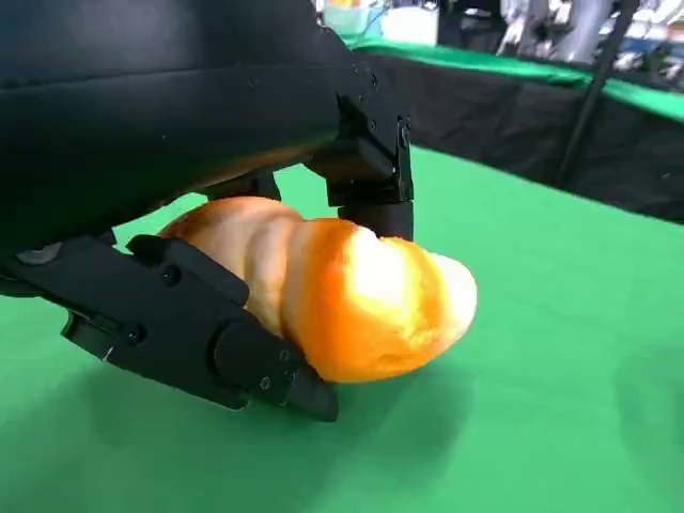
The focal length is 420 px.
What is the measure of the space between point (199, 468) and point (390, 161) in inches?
4.27

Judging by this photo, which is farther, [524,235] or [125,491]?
[524,235]

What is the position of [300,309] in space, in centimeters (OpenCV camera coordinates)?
(-1.2, 1.4, 11.1)

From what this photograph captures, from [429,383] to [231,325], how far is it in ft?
0.323

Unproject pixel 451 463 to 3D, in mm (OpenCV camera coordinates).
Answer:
(33, 65, 133)

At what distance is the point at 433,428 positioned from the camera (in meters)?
0.144

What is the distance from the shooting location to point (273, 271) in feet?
0.374

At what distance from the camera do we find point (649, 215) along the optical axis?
2.571 ft

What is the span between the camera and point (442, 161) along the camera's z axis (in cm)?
47.3

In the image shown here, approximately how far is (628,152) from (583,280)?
2.167 ft

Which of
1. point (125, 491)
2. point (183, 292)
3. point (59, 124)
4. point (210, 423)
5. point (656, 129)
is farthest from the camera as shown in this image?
point (656, 129)

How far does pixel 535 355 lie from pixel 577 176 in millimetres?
762

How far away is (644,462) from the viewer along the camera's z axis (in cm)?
14.4

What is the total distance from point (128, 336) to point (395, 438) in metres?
0.095

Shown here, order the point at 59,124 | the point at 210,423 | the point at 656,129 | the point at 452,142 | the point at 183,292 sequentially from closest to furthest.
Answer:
the point at 59,124
the point at 183,292
the point at 210,423
the point at 656,129
the point at 452,142

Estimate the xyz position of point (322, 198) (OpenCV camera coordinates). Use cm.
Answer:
(-2.0, -4.7, 32.9)

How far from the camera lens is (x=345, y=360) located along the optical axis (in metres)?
0.111

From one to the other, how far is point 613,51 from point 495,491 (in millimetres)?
841

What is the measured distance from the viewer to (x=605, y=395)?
0.171 metres

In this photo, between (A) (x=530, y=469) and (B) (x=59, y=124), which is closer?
(B) (x=59, y=124)

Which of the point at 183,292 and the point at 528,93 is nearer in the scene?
the point at 183,292

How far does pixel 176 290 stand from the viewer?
0.082 meters

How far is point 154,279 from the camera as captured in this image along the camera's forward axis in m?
0.079
